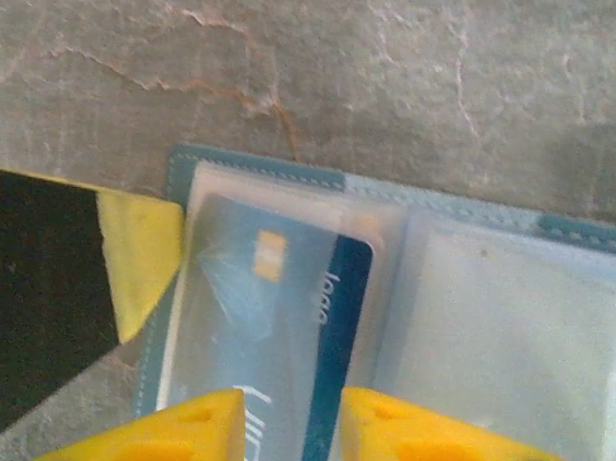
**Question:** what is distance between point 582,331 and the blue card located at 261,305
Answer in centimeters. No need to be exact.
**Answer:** 7 cm

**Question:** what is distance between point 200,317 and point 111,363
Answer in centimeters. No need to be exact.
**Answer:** 5 cm

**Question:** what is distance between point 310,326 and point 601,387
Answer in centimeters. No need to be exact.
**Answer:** 6 cm

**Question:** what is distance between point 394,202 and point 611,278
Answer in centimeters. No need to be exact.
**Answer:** 4 cm

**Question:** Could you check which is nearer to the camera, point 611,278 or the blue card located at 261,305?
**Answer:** Point 611,278

